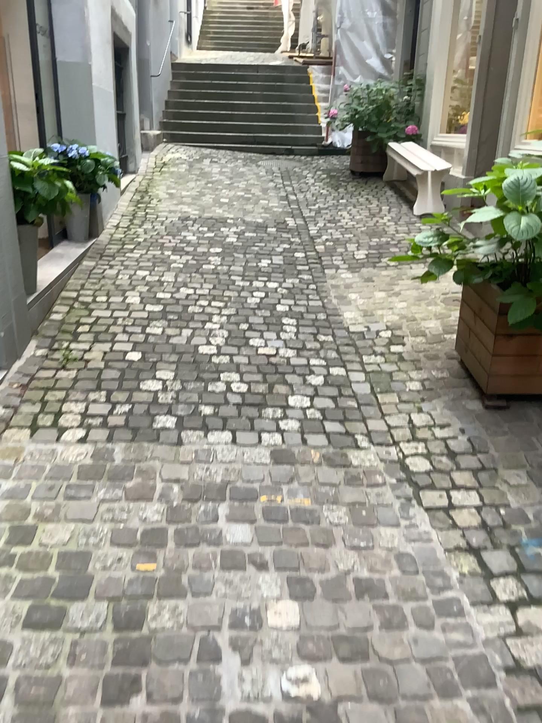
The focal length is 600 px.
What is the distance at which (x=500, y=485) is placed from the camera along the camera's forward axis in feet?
7.36

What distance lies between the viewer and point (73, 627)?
62.6 inches

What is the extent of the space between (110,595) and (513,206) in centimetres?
193

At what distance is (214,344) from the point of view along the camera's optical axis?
10.8 feet

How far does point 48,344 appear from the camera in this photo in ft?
10.2

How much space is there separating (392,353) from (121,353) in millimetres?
1443

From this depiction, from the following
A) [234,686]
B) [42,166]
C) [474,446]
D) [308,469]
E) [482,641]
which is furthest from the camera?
[42,166]

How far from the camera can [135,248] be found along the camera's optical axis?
15.4 feet

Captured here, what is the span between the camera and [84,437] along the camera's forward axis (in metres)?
2.40

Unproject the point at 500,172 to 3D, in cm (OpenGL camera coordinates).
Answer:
(90, 71, -235)

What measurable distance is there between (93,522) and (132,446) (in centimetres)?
46

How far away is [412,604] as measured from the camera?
1.76 metres

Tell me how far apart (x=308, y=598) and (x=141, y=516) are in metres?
0.62

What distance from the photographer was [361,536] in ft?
6.56

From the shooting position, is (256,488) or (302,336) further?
(302,336)

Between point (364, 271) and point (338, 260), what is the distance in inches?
12.0

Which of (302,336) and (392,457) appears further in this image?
(302,336)

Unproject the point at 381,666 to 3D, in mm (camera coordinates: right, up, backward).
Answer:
(291, -817, -1565)

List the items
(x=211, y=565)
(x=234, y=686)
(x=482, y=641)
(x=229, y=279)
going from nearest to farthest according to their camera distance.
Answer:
1. (x=234, y=686)
2. (x=482, y=641)
3. (x=211, y=565)
4. (x=229, y=279)

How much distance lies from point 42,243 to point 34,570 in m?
3.42

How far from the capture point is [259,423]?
2596mm

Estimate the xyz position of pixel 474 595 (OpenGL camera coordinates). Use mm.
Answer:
(613, -726, -1796)
